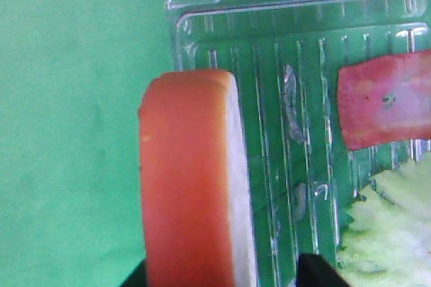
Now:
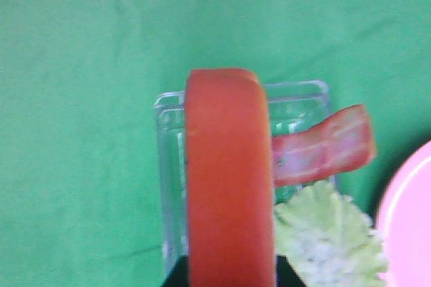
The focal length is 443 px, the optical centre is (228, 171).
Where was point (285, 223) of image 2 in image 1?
[394, 205]
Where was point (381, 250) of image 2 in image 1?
out of view
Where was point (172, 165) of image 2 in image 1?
hidden
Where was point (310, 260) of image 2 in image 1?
out of view
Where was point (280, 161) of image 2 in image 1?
[386, 99]
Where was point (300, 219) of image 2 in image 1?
[422, 201]
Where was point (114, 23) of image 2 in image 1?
out of view
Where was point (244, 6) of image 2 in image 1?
out of view
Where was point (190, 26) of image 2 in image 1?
out of view
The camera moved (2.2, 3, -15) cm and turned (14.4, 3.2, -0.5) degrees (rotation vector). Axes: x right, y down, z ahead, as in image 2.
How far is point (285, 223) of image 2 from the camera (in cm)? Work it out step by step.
In image 1: (394, 205)
Lens distortion: small
With the camera's turn undone = (394, 205) rotated by (-14.4, -3.2, 0.5) degrees = (373, 321)
Parallax in y = 321 - 223 = 98 px
Pixels from centre = 321 - 171 = 150 px
Depth = (focal length * move down - pixels from centre * move ahead) / parallax = (443 * 3 - 150 * (-15)) / 98 = (1329 - (-2250)) / 98 = 3579 / 98 = 36.5 cm
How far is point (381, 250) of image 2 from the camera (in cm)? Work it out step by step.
In image 1: out of view, so can't triangulate
Depth by eye ~ 29.7 cm
